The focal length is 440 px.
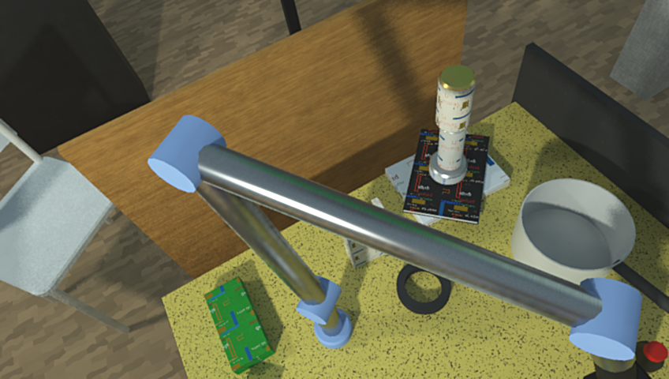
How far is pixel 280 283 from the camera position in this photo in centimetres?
98.4

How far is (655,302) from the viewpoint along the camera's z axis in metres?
0.74

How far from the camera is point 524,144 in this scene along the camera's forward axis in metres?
1.09

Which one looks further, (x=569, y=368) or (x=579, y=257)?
(x=579, y=257)

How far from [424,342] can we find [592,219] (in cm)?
44.7

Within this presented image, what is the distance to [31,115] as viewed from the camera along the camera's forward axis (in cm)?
213.2

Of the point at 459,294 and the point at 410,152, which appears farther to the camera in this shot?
the point at 410,152

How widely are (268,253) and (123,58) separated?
203.8 centimetres

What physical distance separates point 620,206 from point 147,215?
1.08 metres

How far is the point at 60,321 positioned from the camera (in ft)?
5.78

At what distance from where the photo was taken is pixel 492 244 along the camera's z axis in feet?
3.16

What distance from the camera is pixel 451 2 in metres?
1.15

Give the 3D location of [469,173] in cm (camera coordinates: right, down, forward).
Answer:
(31.3, -3.7, 102.5)

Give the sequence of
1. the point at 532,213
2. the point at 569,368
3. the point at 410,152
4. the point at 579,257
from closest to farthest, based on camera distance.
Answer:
the point at 569,368 < the point at 579,257 < the point at 532,213 < the point at 410,152

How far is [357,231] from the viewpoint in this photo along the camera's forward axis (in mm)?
453

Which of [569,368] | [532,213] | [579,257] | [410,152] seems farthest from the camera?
[410,152]

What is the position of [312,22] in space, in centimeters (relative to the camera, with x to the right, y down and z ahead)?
(-12.6, -97.1, 258.0)

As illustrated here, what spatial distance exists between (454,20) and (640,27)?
3.611 feet

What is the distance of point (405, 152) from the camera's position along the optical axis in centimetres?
155.6

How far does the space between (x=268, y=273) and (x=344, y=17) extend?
1.994 ft

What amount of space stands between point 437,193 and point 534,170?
0.25m

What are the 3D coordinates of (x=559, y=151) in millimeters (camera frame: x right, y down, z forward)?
(542, -90, 1066)
